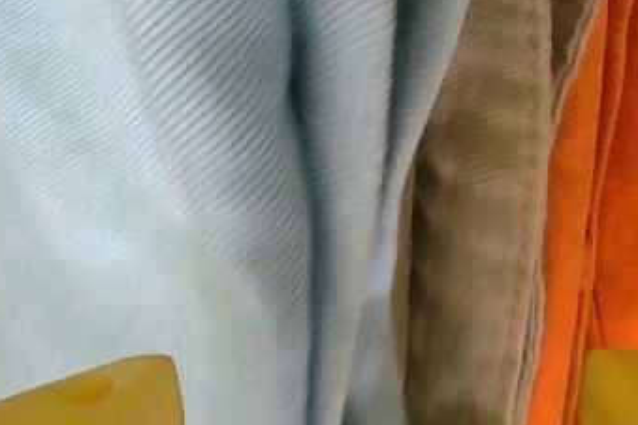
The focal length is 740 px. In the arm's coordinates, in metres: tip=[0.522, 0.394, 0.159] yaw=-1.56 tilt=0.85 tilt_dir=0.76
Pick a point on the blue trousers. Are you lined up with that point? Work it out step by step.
Blue trousers: at (47, 72)
Going straight down, the gripper lands at: (629, 309)
Error right in the picture ≈ -0.082 m
Error up in the picture ≈ 0.052 m
Picture right, in the arm's axes = (cos(yaw), sin(yaw)) = (cos(-1.56), sin(-1.56)) = (0.011, -1.000)
Picture up, in the arm's axes = (-sin(yaw), cos(yaw)) = (1.000, 0.011)
Move = error right × picture right + error up × picture up = -0.082 × (0.011, -1.000) + 0.052 × (1.000, 0.011) = (0.051, 0.083) m
Target = tip + move = (0.522, 0.394) + (0.051, 0.083) = (0.573, 0.477) m
Distance to move = √(0.051² + 0.083²) = 0.097 m
Lined up (within 0.02 m)? 0.097 ≥ 0.02, so no
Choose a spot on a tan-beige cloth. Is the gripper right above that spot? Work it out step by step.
Tan-beige cloth: at (509, 128)
Going straight down, the gripper lands at: (629, 309)
Error right in the picture ≈ 0.000 m
Error up in the picture ≈ 0.037 m
Picture right, in the arm's axes = (cos(yaw), sin(yaw)) = (cos(-1.56), sin(-1.56)) = (0.011, -1.000)
Picture up, in the arm's axes = (-sin(yaw), cos(yaw)) = (1.000, 0.011)
Move = error right × picture right + error up × picture up = 0.000 × (0.011, -1.000) + 0.037 × (1.000, 0.011) = (0.037, 0.000) m
Target = tip + move = (0.522, 0.394) + (0.037, 0.000) = (0.559, 0.394) m
Distance to move = √(0.037² + 0.000²) = 0.037 m
Lined up (within 0.02 m)? 0.037 ≥ 0.02, so no
